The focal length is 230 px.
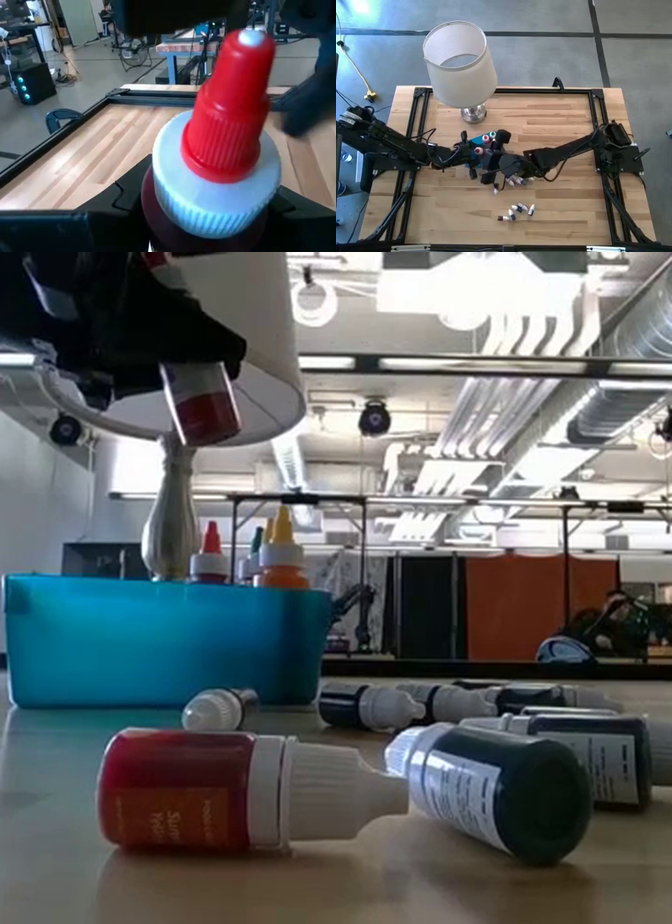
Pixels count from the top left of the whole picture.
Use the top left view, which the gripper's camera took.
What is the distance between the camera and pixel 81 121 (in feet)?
2.01

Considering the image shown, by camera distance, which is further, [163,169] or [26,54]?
[26,54]

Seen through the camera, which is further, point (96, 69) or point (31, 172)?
point (96, 69)

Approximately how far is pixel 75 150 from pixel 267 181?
50.2cm

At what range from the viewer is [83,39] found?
500.2cm

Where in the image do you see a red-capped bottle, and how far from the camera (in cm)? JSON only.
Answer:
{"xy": [224, 146], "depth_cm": 5.4}

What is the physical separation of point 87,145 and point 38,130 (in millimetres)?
2324

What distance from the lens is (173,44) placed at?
4.975 feet

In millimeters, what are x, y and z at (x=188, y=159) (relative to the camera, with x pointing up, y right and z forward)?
(-9, 6, 61)

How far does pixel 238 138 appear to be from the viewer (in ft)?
0.17

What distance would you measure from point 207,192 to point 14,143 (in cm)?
272.7

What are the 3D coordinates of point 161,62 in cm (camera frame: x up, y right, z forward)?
(111.9, -11.7, 402.4)

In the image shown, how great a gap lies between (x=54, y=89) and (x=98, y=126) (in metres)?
3.28

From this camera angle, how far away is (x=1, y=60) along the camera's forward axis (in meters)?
3.16

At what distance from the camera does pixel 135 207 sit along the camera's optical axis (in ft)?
0.20

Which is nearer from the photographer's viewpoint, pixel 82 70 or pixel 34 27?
pixel 34 27

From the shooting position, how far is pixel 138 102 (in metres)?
0.70

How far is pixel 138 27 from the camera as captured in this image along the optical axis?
0.144 feet
